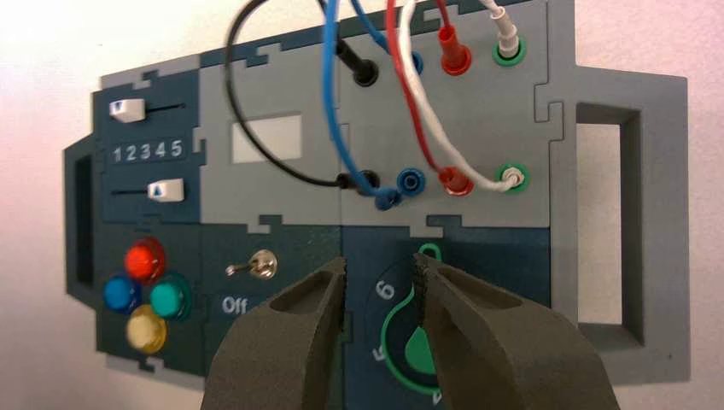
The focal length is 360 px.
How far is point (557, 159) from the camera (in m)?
0.15
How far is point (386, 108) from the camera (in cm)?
18.2
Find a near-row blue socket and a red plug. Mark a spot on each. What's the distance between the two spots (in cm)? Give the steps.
Near-row blue socket: at (411, 178), depth ≈ 17.5 cm
Red plug: at (458, 185), depth ≈ 16.5 cm
Offset across the image ≈ 2.1 cm
Depth offset = 17.5 − 16.5 = 1.0 cm
Straight-line distance = √(offset across the image² + depth offset²) = √(2.1² + 1.0²) = 2.3 cm
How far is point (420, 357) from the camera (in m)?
0.15
